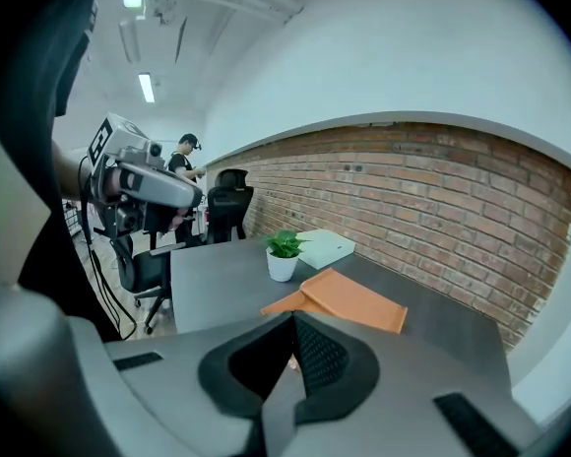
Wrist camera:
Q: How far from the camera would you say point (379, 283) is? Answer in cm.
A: approximately 51.4 cm
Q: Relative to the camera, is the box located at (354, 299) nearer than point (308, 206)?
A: yes
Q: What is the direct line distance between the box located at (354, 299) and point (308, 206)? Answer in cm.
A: approximately 77.9 cm
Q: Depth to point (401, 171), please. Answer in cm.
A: approximately 54.8 cm
